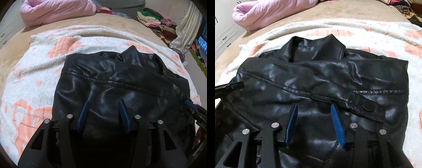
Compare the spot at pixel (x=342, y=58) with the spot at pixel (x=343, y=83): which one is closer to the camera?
Should be the spot at pixel (x=343, y=83).
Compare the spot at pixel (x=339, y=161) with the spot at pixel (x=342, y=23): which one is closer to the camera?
Should be the spot at pixel (x=339, y=161).
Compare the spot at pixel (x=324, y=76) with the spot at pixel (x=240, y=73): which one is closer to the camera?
Should be the spot at pixel (x=324, y=76).
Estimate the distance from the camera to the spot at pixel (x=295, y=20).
583 mm.
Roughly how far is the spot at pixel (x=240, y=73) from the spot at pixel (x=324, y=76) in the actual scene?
They're about 239 mm apart.
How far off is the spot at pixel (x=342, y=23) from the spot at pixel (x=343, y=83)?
Close to 332 mm.
